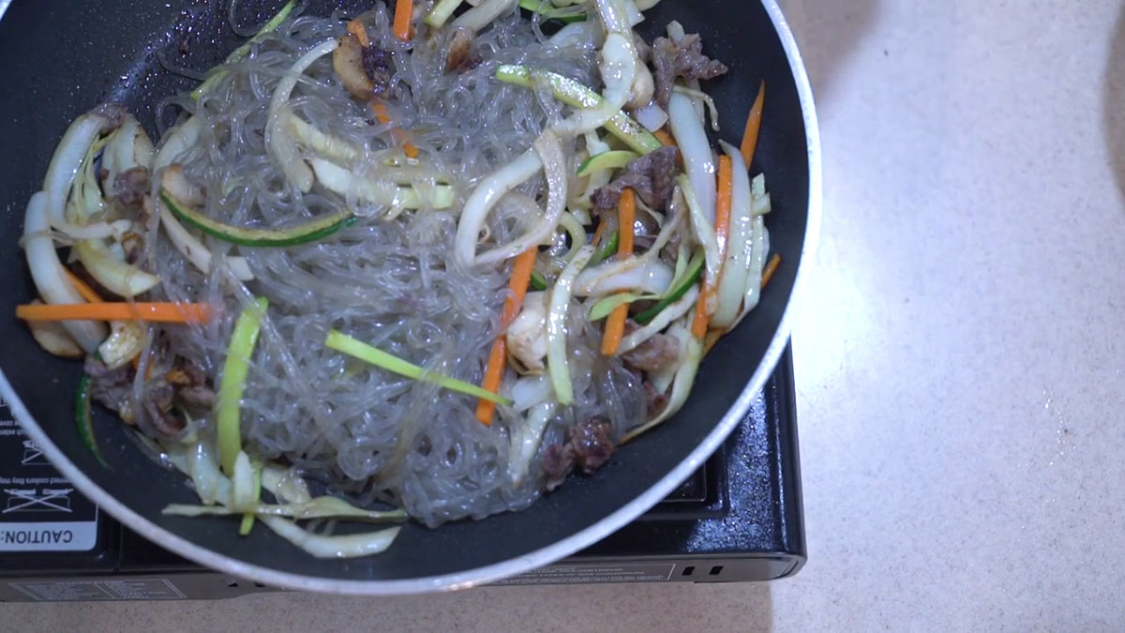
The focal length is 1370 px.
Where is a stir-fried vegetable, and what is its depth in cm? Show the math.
Location: (117, 313)
Opposite edges: (16, 311), (212, 313)
Apparent size = √((212 - 16)² + (313 - 311)²) = 196 px
Real size ≈ 6.2 cm
Distance = focal length × real size / apparent size = 1370 × 6.2 / 196 = 43.3 cm
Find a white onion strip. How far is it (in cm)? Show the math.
Location: (736, 242)
Opposite edges: (729, 325), (741, 152)
Apparent size = √((741 - 729)² + (325 - 152)²) = 173 px
Real size ≈ 5.8 cm
Distance = focal length × real size / apparent size = 1370 × 5.8 / 173 = 45.9 cm
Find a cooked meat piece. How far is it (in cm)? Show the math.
Location: (642, 181)
Opposite edges: (594, 205), (675, 164)
Apparent size = √((675 - 594)² + (205 - 164)²) = 91 px
Real size ≈ 3.0 cm
Distance = focal length × real size / apparent size = 1370 × 3.0 / 91 = 45.2 cm
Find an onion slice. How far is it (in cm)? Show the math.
Location: (54, 273)
Opposite edges: (27, 203), (90, 353)
Apparent size = √((90 - 27)² + (353 - 203)²) = 163 px
Real size ≈ 5.2 cm
Distance = focal length × real size / apparent size = 1370 × 5.2 / 163 = 43.7 cm
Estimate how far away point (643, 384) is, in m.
0.459
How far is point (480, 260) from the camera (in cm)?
45.0
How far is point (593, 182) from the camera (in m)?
0.473
